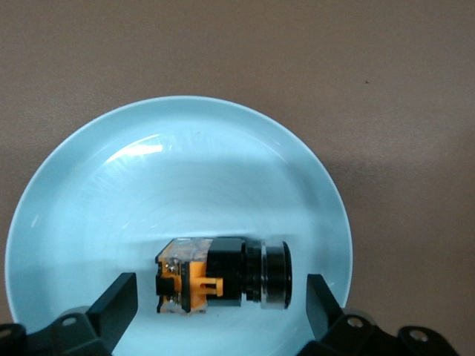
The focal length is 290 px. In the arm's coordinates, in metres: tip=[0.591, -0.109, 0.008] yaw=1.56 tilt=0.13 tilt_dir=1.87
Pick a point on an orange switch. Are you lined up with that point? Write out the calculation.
Orange switch: at (223, 274)
Where the gripper would land: (221, 289)
Gap right in the picture ≈ 0.000 m
Gap up in the picture ≈ 0.018 m
Picture right, in the arm's axes = (cos(yaw), sin(yaw)) = (cos(1.56), sin(1.56)) = (0.011, 1.000)
Picture up, in the arm's axes = (-sin(yaw), cos(yaw)) = (-1.000, 0.011)
Move = gap right · picture right + gap up · picture up = 0.000 · (0.011, 1.000) + 0.018 · (-1.000, 0.011) = (-0.018, 0.000) m
Goal = tip + move = (0.591, -0.109) + (-0.018, 0.000) = (0.573, -0.109) m
Length of the move = √((-0.018)² + 0.000²) = 0.018 m
Lined up (within 0.02 m)? 0.018 < 0.02, so yes
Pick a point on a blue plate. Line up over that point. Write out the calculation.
Blue plate: at (177, 170)
Where the gripper would land: (221, 289)
Gap right in the picture ≈ -0.023 m
Gap up in the picture ≈ 0.069 m
Picture right, in the arm's axes = (cos(yaw), sin(yaw)) = (cos(1.56), sin(1.56)) = (0.011, 1.000)
Picture up, in the arm's axes = (-sin(yaw), cos(yaw)) = (-1.000, 0.011)
Move = gap right · picture right + gap up · picture up = -0.023 · (0.011, 1.000) + 0.069 · (-1.000, 0.011) = (-0.069, -0.022) m
Goal = tip + move = (0.591, -0.109) + (-0.069, -0.022) = (0.522, -0.131) m
Length of the move = √((-0.069)² + (-0.022)²) = 0.072 m
Lined up to begin with (within 0.02 m)? 0.072 ≥ 0.02, so no
